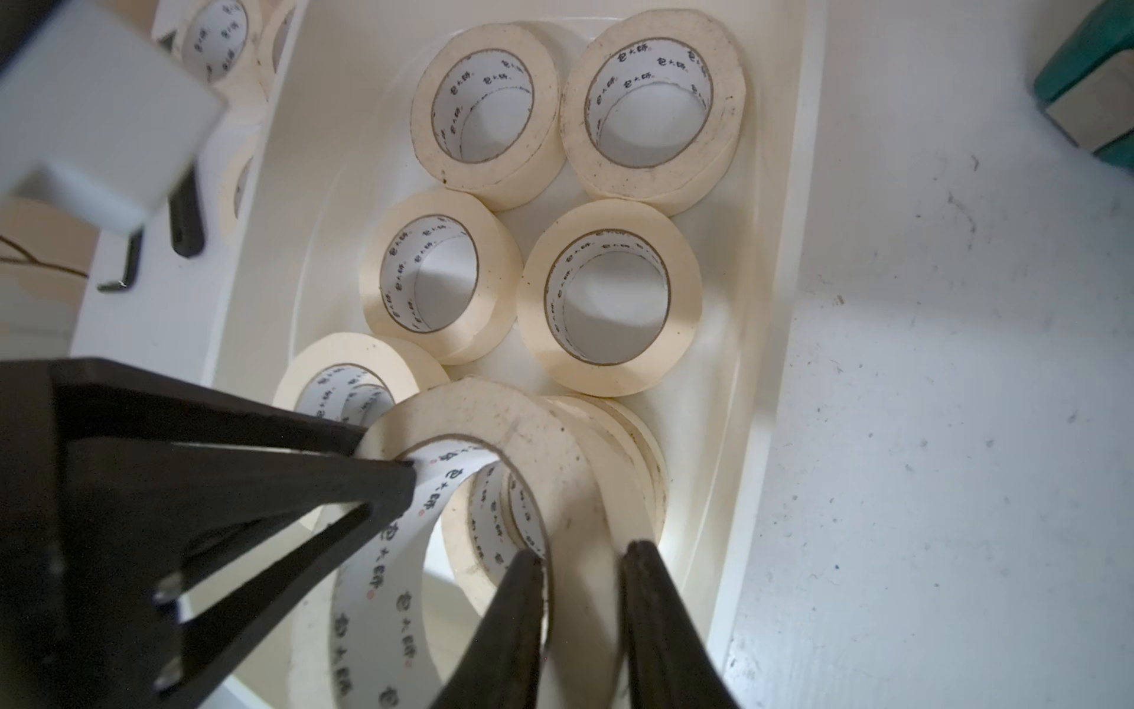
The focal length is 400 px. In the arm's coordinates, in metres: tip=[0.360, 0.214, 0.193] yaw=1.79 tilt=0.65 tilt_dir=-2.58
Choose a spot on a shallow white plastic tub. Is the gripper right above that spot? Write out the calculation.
Shallow white plastic tub: at (340, 166)
Where the gripper would land: (591, 579)
Offset right in the picture: about -0.225 m
Offset up in the picture: about 0.211 m
Picture right, in the arm's axes = (cos(yaw), sin(yaw)) = (cos(1.79), sin(1.79)) = (-0.217, 0.976)
Picture up, in the arm's axes = (-sin(yaw), cos(yaw)) = (-0.976, -0.217)
Move = offset right * picture right + offset up * picture up = -0.225 * (-0.217, 0.976) + 0.211 * (-0.976, -0.217) = (-0.157, -0.265) m
Goal = tip + move = (0.360, 0.214) + (-0.157, -0.265) = (0.203, -0.051) m
Length of the move = sqrt((-0.157)^2 + (-0.265)^2) = 0.308 m
Lined up (within 0.02 m)? 0.308 >= 0.02, so no
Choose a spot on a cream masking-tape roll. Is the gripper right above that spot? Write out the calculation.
Cream masking-tape roll: at (699, 84)
Where the gripper would land: (591, 579)
Offset right in the picture: about 0.042 m
Offset up in the picture: about 0.238 m
Picture right, in the arm's axes = (cos(yaw), sin(yaw)) = (cos(1.79), sin(1.79)) = (-0.217, 0.976)
Picture up, in the arm's axes = (-sin(yaw), cos(yaw)) = (-0.976, -0.217)
Move = offset right * picture right + offset up * picture up = 0.042 * (-0.217, 0.976) + 0.238 * (-0.976, -0.217) = (-0.241, -0.011) m
Goal = tip + move = (0.360, 0.214) + (-0.241, -0.011) = (0.119, 0.203) m
Length of the move = sqrt((-0.241)^2 + (-0.011)^2) = 0.241 m
Lined up (within 0.02 m)? 0.241 >= 0.02, so no
